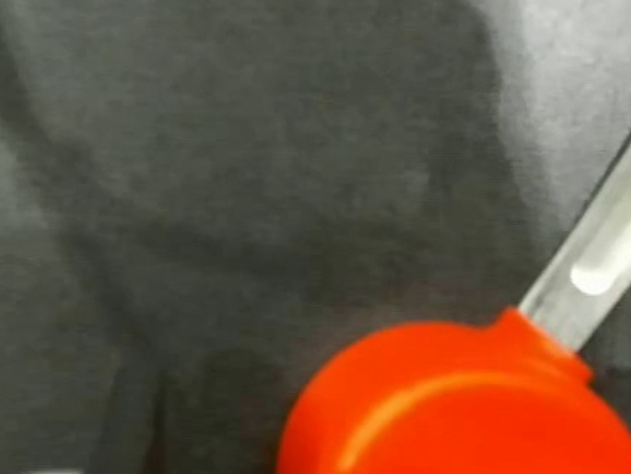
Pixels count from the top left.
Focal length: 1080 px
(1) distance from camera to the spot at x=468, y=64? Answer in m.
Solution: 0.182 m
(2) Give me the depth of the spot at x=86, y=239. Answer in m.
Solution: 0.178 m
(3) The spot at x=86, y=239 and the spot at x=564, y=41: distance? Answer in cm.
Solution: 8.6 cm
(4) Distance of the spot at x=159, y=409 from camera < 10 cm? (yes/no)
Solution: no
